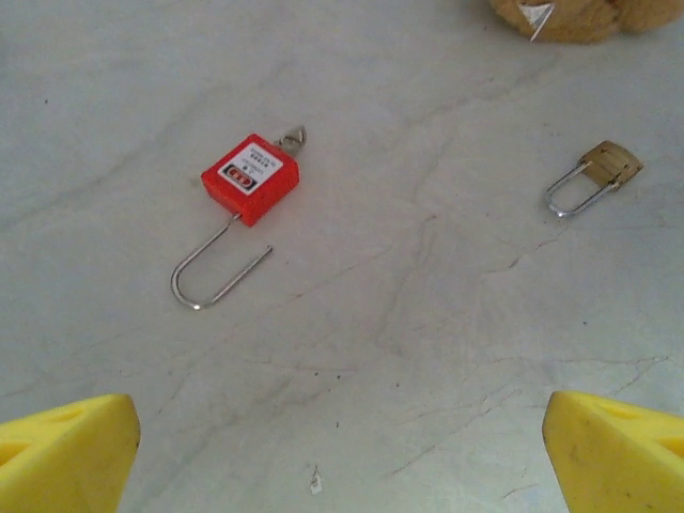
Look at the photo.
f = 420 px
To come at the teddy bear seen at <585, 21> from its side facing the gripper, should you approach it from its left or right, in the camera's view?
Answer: left
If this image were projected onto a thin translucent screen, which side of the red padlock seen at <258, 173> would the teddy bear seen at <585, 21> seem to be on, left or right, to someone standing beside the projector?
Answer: right
